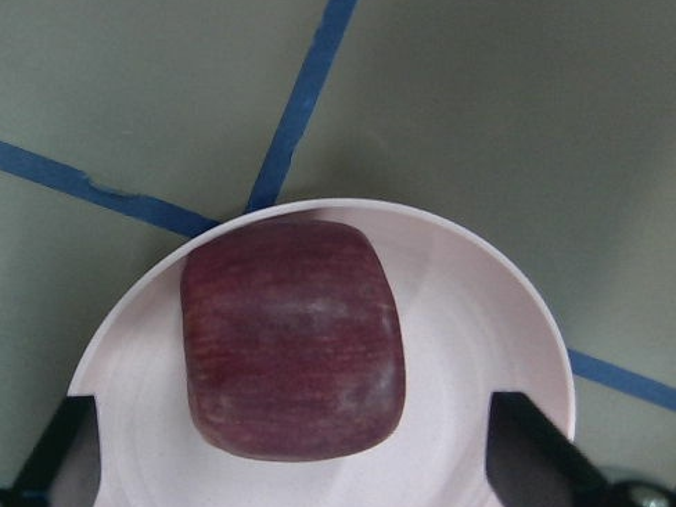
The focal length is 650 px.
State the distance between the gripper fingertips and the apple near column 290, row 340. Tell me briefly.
Measured at the fingertips, my distance to the apple near column 290, row 340 is 0.8 in.
